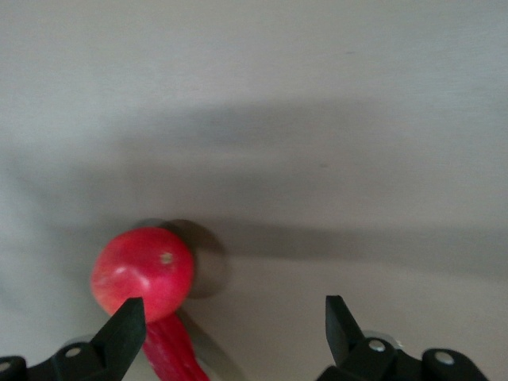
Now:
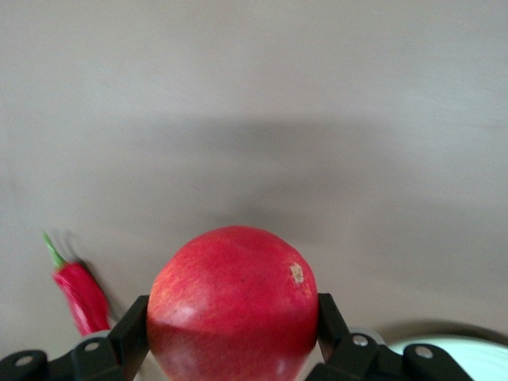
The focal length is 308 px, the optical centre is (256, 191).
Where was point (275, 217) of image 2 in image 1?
[480, 201]
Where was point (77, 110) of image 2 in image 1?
[131, 75]
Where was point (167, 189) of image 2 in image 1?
[284, 175]
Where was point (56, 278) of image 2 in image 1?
hidden
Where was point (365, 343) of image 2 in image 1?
on the gripper
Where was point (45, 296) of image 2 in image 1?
hidden
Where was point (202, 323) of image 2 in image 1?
moved
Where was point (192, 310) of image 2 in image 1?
moved
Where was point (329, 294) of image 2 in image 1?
on the gripper
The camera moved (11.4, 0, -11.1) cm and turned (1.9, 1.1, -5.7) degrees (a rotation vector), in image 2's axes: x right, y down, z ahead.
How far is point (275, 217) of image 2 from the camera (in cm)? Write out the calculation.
Same point in image 1: (480, 201)
Lens distortion: small
Corrected for the turn = (480, 201) rotated by (-1.9, -1.1, 5.7) degrees = (469, 233)
Disparity in x = 469 - 275 = 194 px
Pixels from centre = 469 - 256 = 213 px
Depth = (focal length * move right - pixels from centre * move ahead) / disparity = (308 * 11.4 - 213 * (-11.1)) / 194 = (3511.2 - (-2364.3)) / 194 = 5875.5 / 194 = 30.3 cm
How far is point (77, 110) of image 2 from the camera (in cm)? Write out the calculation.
Same point in image 1: (131, 75)
Lens distortion: small
Corrected for the turn = (131, 75) rotated by (-1.9, -1.1, 5.7) degrees = (137, 74)
Disparity in x = 137 - 77 = 60 px
Pixels from centre = 137 - 256 = -119 px
Depth = (focal length * move right - pixels from centre * move ahead) / disparity = (308 * 11.4 - (-119) * (-11.1)) / 60 = (3511.2 - 1320.9) / 60 = 2190.3 / 60 = 36.5 cm
